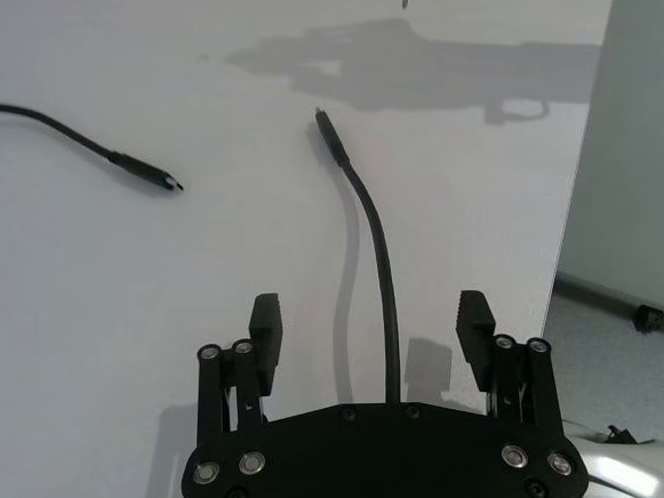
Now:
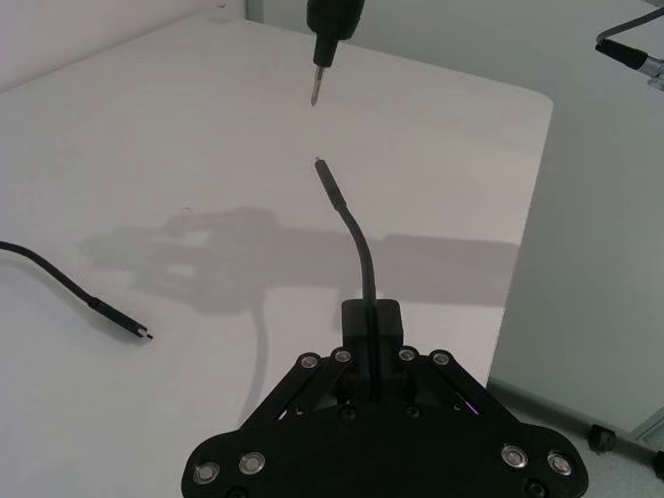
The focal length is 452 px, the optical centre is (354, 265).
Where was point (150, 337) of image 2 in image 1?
[181, 189]
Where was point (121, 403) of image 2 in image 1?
[157, 256]
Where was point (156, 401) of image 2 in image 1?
[194, 252]
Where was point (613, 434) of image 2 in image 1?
[661, 314]
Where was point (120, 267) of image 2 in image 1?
[137, 120]
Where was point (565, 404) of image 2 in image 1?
[612, 286]
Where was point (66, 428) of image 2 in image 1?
[103, 284]
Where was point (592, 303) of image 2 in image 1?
[651, 173]
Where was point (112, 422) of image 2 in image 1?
[150, 275]
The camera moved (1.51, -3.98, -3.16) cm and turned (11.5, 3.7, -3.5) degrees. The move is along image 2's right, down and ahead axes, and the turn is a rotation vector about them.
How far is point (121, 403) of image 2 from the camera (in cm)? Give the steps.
Match in image 1: (157, 256)
Lens distortion: small
Without the rotation = (157, 256) rotated by (-11.5, -3.7, 3.5) degrees = (116, 335)
Parallax in y = 335 - 403 = -68 px
Pixels from centre = 335 - 265 = 70 px
Depth = (focal length * move down - pixels from centre * move ahead) / parallax = (452 * (-3.98) - 70 * (-3.16)) / (-68) = (-1798.96 - (-221.2)) / (-68) = -1577.76 / (-68) = 23.2 cm
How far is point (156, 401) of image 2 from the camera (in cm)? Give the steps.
Match in image 1: (194, 252)
Lens distortion: small
Without the rotation = (194, 252) rotated by (-11.5, -3.7, 3.5) degrees = (156, 333)
Parallax in y = 333 - 401 = -68 px
Pixels from centre = 333 - 265 = 68 px
Depth = (focal length * move down - pixels from centre * move ahead) / parallax = (452 * (-3.98) - 68 * (-3.16)) / (-68) = (-1798.96 - (-214.88)) / (-68) = -1584.08 / (-68) = 23.3 cm
